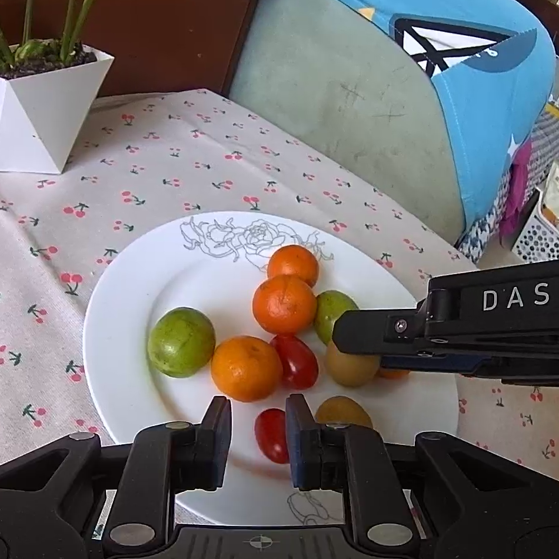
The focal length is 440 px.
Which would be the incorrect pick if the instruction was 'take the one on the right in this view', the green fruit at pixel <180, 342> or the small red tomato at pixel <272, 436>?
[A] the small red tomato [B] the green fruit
[B] the green fruit
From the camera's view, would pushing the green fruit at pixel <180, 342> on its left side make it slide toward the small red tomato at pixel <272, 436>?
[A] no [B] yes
[B] yes
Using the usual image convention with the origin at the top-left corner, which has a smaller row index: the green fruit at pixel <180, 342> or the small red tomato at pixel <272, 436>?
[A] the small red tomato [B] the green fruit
[B] the green fruit
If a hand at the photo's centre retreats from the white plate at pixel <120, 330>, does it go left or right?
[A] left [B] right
[B] right
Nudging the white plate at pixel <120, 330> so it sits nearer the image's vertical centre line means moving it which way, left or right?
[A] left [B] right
[B] right
